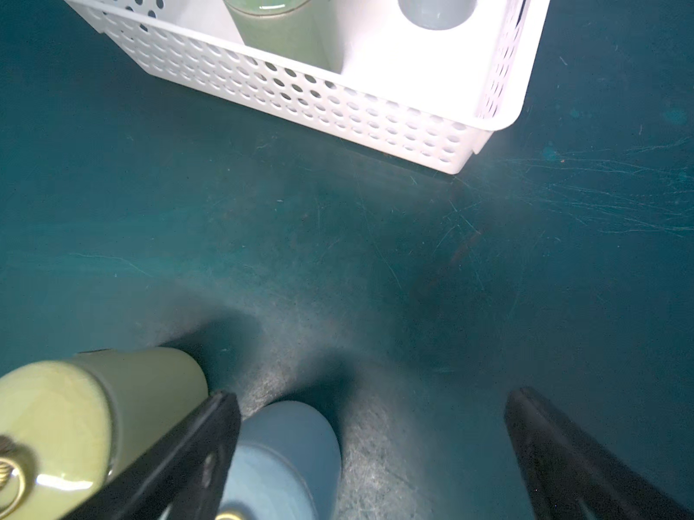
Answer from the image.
For a straight-on approach to the green canister at (287, 27), what lateral and vertical repositioning does the gripper need first? (in m) Just the number. Positive means right and down.
[-0.057, -0.126]
For a straight-on approach to the yellow canister at (62, 423), what lateral and vertical repositioning does the gripper need first? (in m) Just the number. Positive means right and down.
[-0.142, 0.041]
fingertips to the yellow canister at (62, 423), forward component along the approach axis only? (in m) Just the number.
0.024
Distance the end effector must still advance to draw level with the green canister at (287, 27)? (in m) Just the number.
0.185
